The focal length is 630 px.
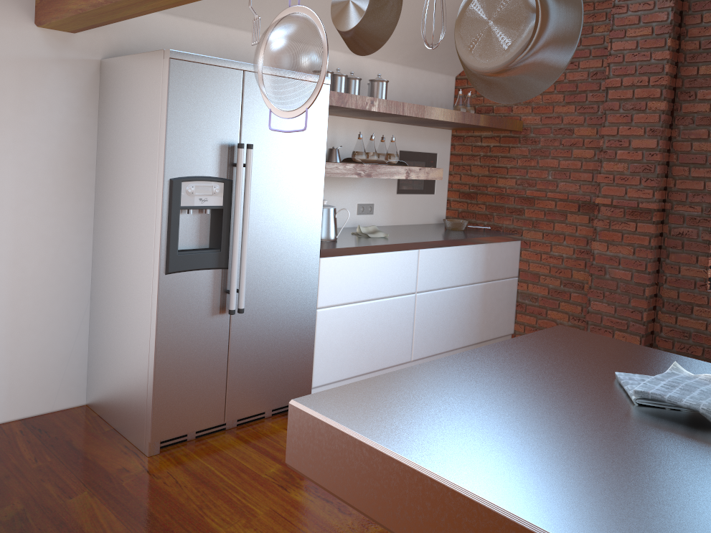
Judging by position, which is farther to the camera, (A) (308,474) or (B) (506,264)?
(B) (506,264)

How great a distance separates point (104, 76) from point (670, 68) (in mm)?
3268

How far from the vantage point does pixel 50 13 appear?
267 centimetres

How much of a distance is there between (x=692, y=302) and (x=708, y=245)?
362 millimetres

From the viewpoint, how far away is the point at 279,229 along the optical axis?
3132 mm

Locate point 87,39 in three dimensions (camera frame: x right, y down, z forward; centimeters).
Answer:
(-133, -112, 300)

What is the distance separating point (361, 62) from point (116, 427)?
8.99 feet

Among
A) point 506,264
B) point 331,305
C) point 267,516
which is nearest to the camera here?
point 267,516

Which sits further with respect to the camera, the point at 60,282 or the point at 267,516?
the point at 60,282

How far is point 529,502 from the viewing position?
3.04ft

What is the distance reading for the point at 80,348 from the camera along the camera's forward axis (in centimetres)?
329

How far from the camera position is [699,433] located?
3.94ft

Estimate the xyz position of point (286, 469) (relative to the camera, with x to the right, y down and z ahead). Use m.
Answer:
(-0.30, 0.87, 2.86)

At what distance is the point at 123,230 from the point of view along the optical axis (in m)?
2.96

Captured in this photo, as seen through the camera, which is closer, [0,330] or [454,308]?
[0,330]

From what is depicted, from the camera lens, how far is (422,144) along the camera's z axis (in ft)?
16.0

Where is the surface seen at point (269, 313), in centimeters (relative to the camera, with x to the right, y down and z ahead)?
(-43, 23, 318)

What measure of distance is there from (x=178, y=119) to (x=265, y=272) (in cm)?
87

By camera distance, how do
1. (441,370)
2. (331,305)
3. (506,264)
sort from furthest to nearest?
(506,264), (331,305), (441,370)

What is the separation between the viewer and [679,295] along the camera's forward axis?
3986 millimetres

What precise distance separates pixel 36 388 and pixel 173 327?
2.97ft

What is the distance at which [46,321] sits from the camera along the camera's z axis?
124 inches

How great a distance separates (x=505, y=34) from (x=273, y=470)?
229 centimetres
